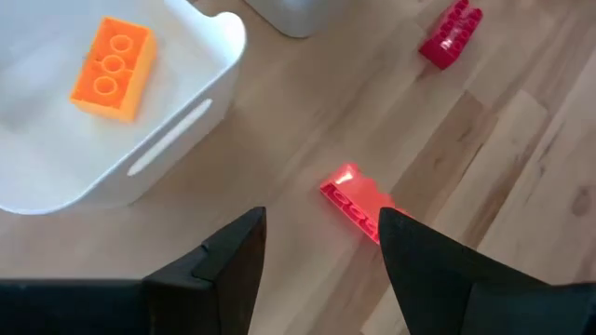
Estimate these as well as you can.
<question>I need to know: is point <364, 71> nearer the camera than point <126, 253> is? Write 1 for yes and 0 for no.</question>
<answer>0</answer>
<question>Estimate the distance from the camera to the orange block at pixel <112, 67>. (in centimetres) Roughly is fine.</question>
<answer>20 cm</answer>
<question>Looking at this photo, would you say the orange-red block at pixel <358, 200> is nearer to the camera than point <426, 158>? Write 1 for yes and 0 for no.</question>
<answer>1</answer>
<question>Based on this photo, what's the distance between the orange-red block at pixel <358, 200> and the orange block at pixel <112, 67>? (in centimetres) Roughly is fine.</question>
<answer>19 cm</answer>
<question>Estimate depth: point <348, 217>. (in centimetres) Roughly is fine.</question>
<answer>23 cm</answer>
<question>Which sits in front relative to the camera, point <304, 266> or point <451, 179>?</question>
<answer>point <304, 266></answer>
